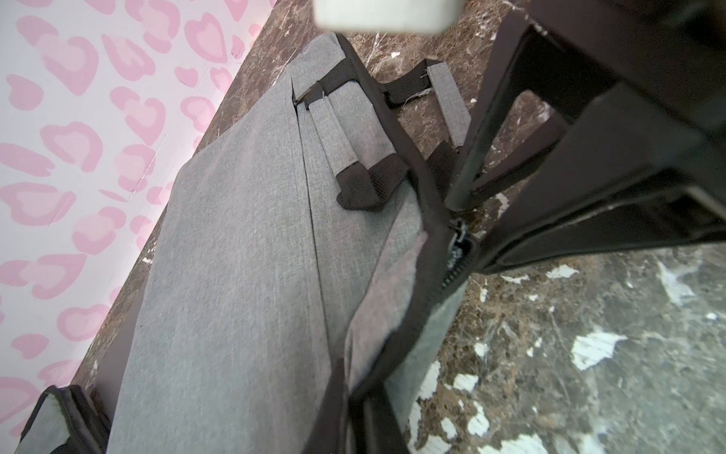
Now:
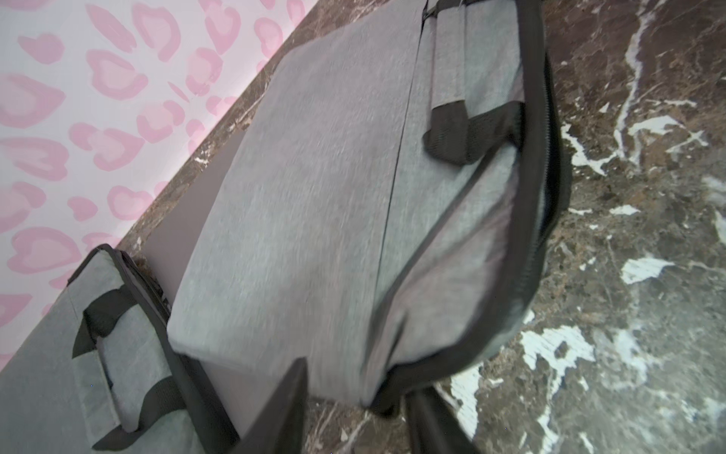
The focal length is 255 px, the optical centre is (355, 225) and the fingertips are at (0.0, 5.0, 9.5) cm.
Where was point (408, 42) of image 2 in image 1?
[288, 124]
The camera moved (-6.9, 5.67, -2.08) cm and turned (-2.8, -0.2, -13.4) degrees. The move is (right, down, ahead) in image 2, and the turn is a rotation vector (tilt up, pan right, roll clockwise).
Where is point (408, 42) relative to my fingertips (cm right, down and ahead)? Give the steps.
Same point in image 1: (288, 124)
Lens distortion: small
Without the rotation = (288, 124) rotated by (2.8, 0.2, 13.4) degrees = (315, 96)
Disparity in x = 315 − 408 = -93 px
Pixels from centre = 315 − 355 = -40 px
Depth = (focal length × move right − pixels from centre × move ahead) / disparity = (255 × (-6.9) − (-40) × (-2.08)) / (-93) = (-1759.5 − 83.2) / (-93) = -1842.7 / (-93) = 19.8 cm
Right of the camera ≈ 4.2 cm
Down from the camera ≈ -13.4 cm
Offset = (right, down, depth) − fingertips = (4.2, -13.4, 19.8) − (0.0, 5.0, 9.5) = (4.2, -18.4, 10.3) cm
Between the fingers? no
